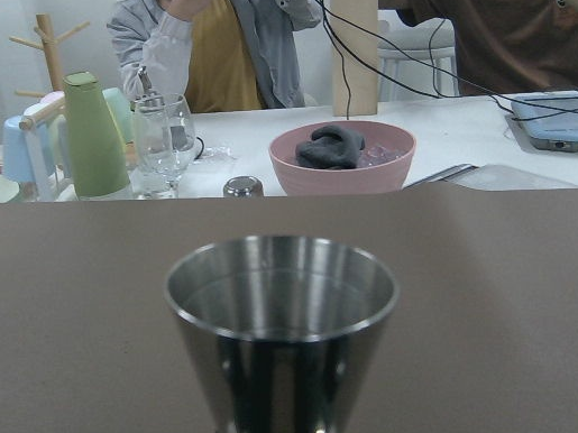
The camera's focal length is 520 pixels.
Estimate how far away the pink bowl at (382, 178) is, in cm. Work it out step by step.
True size ≈ 18.6 cm
Opposite edges: (271, 157), (412, 157)
Size in the image = 412 − 271 = 141 px
Distance = focal length × true size ÷ size in the image = 520 × 18.6 ÷ 141 = 68.6 cm
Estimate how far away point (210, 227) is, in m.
0.520
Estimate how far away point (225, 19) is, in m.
1.239
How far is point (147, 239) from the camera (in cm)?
51.3
